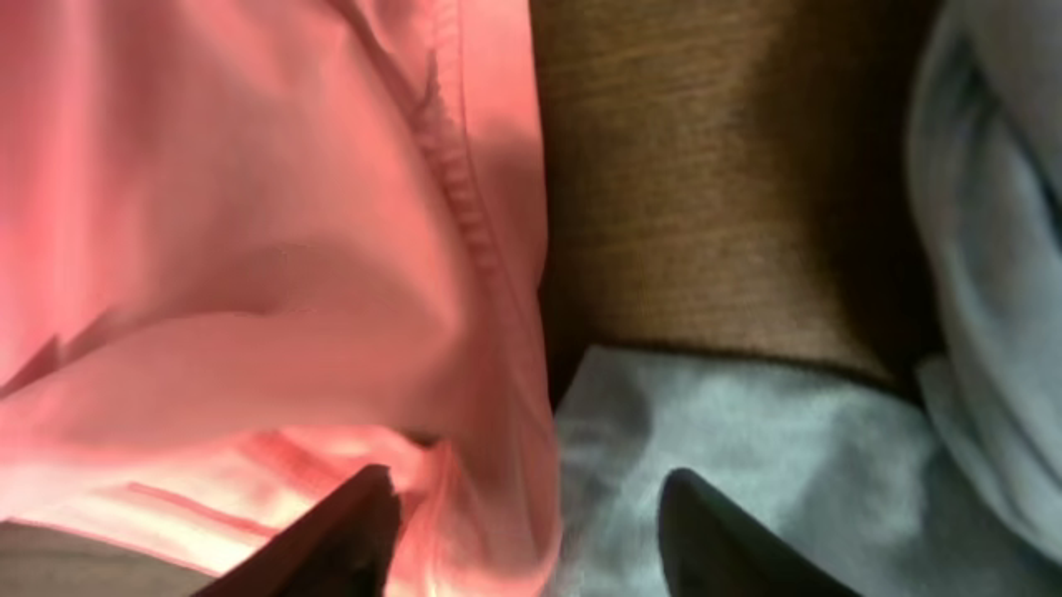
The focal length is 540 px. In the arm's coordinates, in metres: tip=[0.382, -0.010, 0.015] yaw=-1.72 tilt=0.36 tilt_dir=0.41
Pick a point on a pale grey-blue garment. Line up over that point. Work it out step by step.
Pale grey-blue garment: at (730, 463)
Spot straight below the gripper: (536, 467)
Error right in the picture: about 0.037 m
Error up in the picture: about 0.000 m
Picture right, in the arm's axes = (cos(yaw), sin(yaw)) = (cos(-1.72), sin(-1.72)) = (-0.149, -0.989)
Picture up, in the arm's axes = (-sin(yaw), cos(yaw)) = (0.989, -0.149)
Move = error right * picture right + error up * picture up = 0.037 * (-0.149, -0.989) + 0.000 * (0.989, -0.149) = (-0.006, -0.037) m
New position = tip + move = (0.382, -0.010) + (-0.006, -0.037) = (0.376, -0.047) m
Length of the move = sqrt((-0.006)^2 + (-0.037)^2) = 0.037 m
Lined up to begin with (within 0.02 m)? 0.037 >= 0.02, so no
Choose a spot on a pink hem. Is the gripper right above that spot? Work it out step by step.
Pink hem: at (483, 332)
Spot straight below the gripper: (536, 467)
Error right in the picture: about -0.011 m
Error up in the picture: about 0.026 m
Picture right, in the arm's axes = (cos(yaw), sin(yaw)) = (cos(-1.72), sin(-1.72)) = (-0.149, -0.989)
Picture up, in the arm's axes = (-sin(yaw), cos(yaw)) = (0.989, -0.149)
Move = error right * picture right + error up * picture up = -0.011 * (-0.149, -0.989) + 0.026 * (0.989, -0.149) = (0.027, 0.007) m
New position = tip + move = (0.382, -0.010) + (0.027, 0.007) = (0.409, -0.003) m
Length of the move = sqrt(0.027^2 + 0.007^2) = 0.028 m
Lined up (within 0.02 m)? 0.028 >= 0.02, so no
